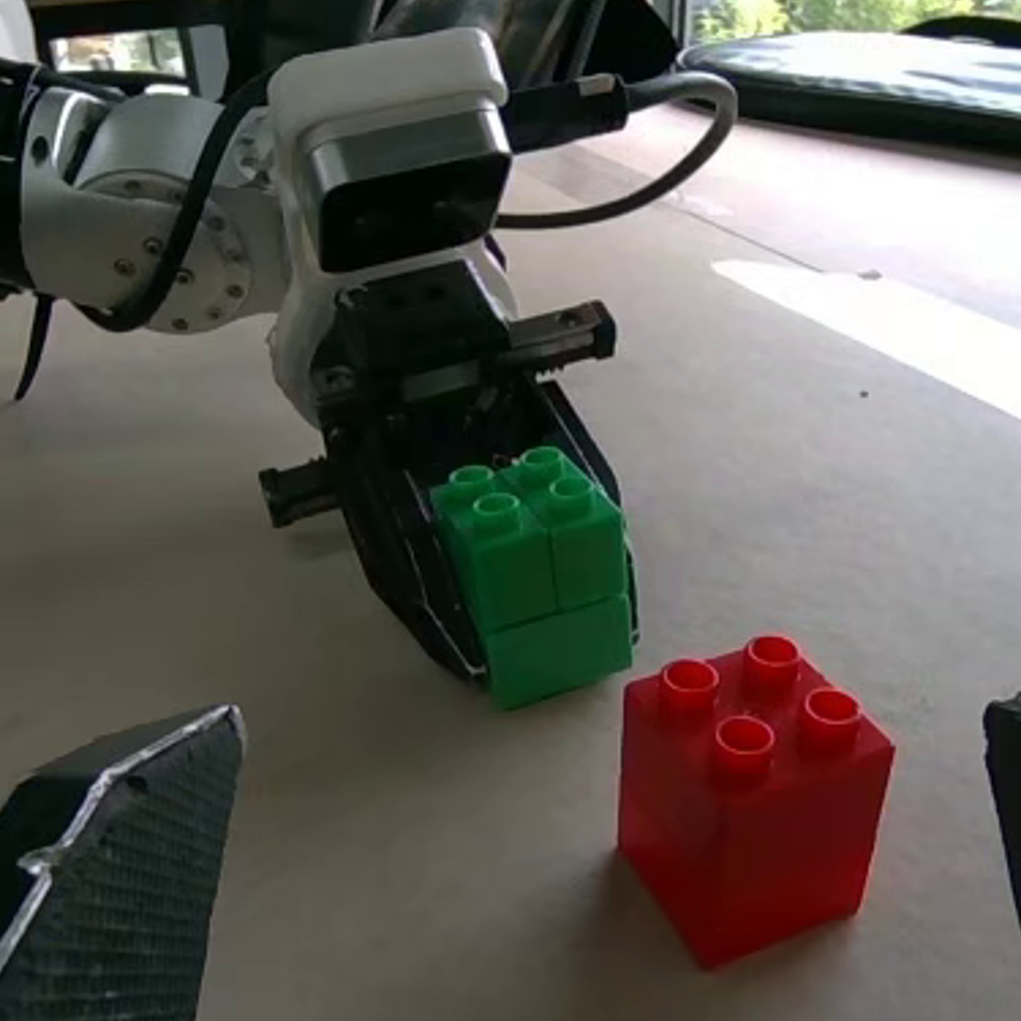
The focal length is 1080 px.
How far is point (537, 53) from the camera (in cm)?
92.0
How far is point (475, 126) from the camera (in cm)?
22.4
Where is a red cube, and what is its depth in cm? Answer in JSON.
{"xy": [755, 766], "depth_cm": 15.5}
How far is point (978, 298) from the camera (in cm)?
41.7
